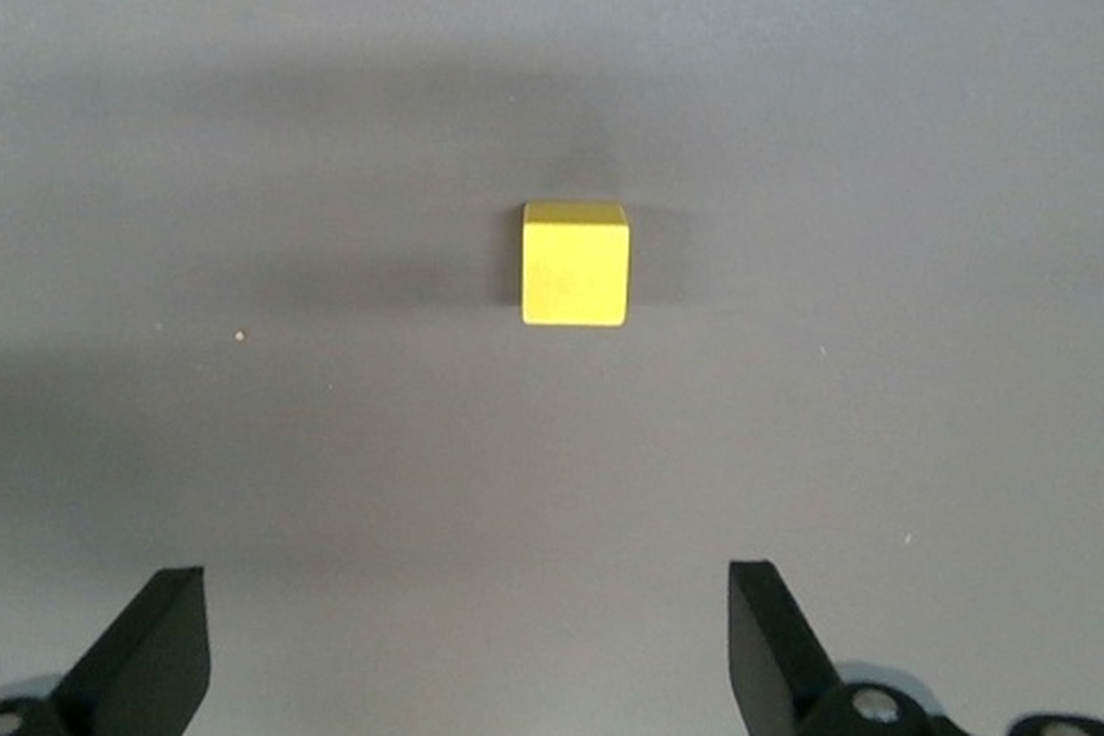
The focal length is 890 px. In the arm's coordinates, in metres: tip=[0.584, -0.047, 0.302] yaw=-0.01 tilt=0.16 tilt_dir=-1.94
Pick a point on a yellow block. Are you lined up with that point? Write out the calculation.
Yellow block: pixel (574, 243)
Going straight down, the gripper lands at: (528, 238)
Error right in the picture: about 0.022 m
Error up in the picture: about -0.002 m
Picture right, in the arm's axes = (cos(yaw), sin(yaw)) = (cos(-0.01), sin(-0.01)) = (1.000, -0.010)
Picture up, in the arm's axes = (-sin(yaw), cos(yaw)) = (0.010, 1.000)
Move = error right * picture right + error up * picture up = 0.022 * (1.000, -0.010) + (-0.002) * (0.010, 1.000) = (0.022, -0.002) m
Target = tip + move = (0.584, -0.047) + (0.022, -0.002) = (0.606, -0.049) m
Distance to move = sqrt(0.022^2 + (-0.002)^2) = 0.022 m
Lined up (within 0.02 m)? 0.022 >= 0.02, so no
